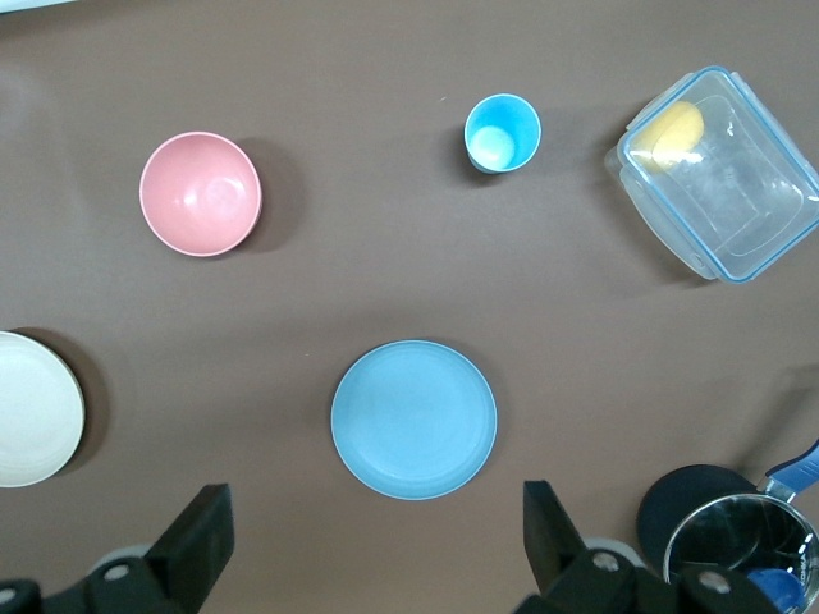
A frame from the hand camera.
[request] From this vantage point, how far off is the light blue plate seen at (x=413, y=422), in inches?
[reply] 24.3 in.
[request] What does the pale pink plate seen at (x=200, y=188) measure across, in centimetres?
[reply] 13.2 cm.
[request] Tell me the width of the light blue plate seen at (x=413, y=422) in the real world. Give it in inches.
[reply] 8.0 in.
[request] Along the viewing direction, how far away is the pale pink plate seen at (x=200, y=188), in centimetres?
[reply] 58.6 cm.
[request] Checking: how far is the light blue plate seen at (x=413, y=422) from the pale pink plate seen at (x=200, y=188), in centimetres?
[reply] 38.3 cm.
